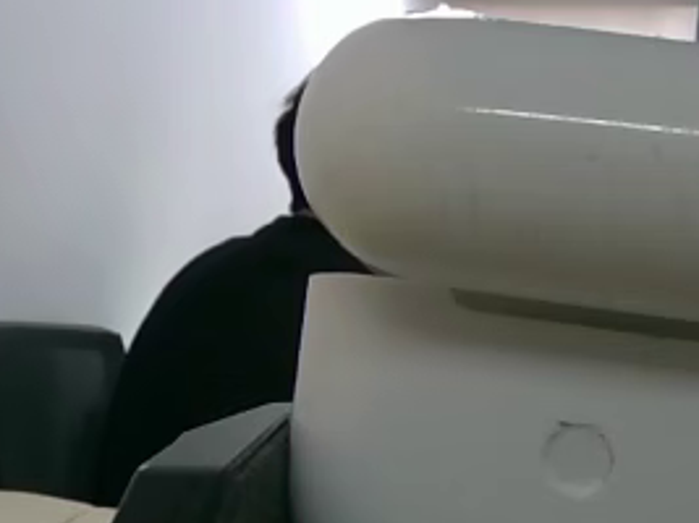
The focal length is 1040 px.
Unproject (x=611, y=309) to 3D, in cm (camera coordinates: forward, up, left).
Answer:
(8.5, -0.4, -2.2)

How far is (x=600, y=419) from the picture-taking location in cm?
8.5

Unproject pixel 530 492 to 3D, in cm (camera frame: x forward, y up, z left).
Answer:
(8.5, -2.0, -1.5)

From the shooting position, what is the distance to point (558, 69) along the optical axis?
0.078 m

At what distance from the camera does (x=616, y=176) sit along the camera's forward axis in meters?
0.075

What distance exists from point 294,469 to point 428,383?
15 mm

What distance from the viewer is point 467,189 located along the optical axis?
0.257 ft

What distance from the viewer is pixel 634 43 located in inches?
3.10

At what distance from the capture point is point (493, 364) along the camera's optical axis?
88 millimetres

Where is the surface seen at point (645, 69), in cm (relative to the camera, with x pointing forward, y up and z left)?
(7.7, 1.4, -2.2)

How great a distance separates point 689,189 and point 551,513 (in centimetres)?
3.0

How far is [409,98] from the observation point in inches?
3.14

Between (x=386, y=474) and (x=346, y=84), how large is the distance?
3.3cm

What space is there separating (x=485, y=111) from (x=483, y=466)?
30mm

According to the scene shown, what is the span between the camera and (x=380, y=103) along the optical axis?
0.080 meters

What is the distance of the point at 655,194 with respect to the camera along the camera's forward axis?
0.243 ft
